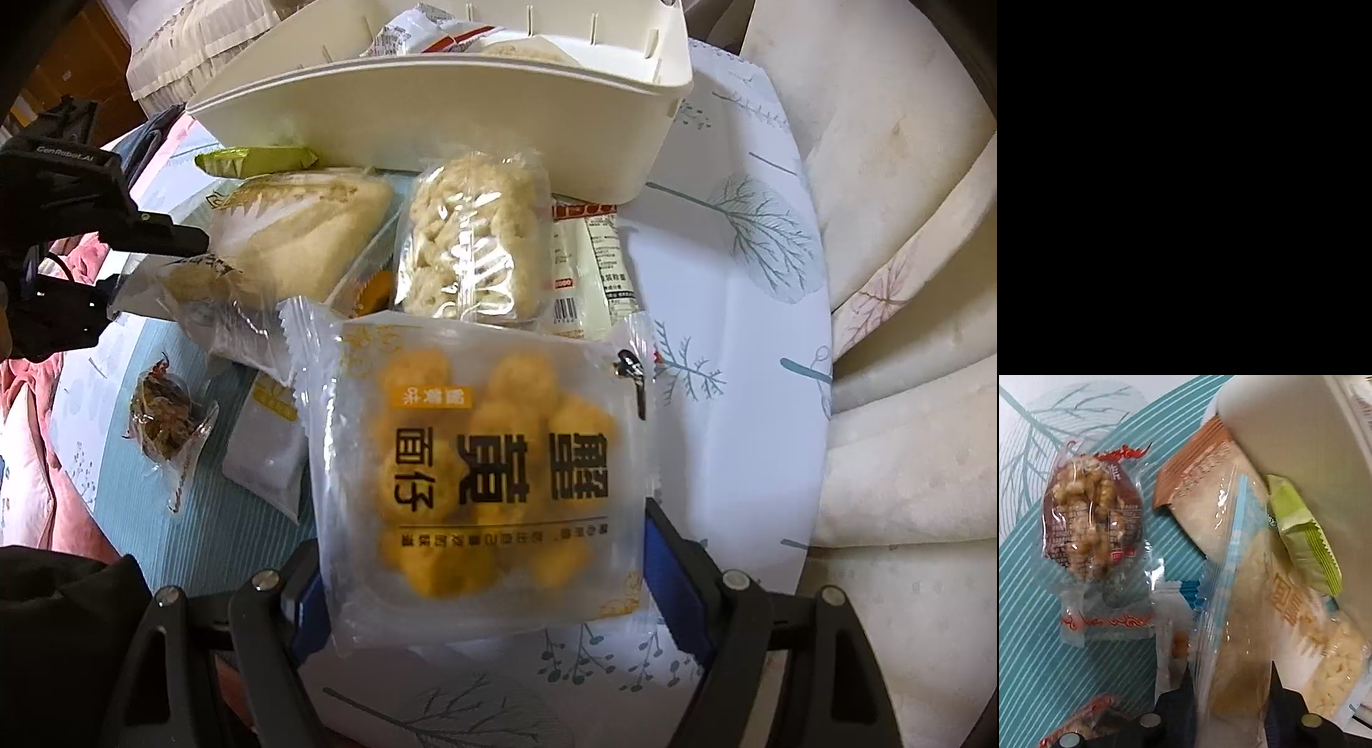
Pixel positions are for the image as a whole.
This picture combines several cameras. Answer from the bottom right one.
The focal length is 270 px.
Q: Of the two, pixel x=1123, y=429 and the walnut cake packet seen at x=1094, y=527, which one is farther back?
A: Pixel x=1123, y=429
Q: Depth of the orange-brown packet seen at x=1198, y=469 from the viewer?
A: About 13.8 centimeters
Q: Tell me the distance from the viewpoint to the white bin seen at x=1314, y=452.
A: About 11.0 centimeters
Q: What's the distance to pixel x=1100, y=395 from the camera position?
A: About 12.1 centimeters
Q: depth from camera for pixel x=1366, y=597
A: About 16.8 centimeters
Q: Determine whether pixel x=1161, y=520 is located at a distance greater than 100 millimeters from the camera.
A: Yes
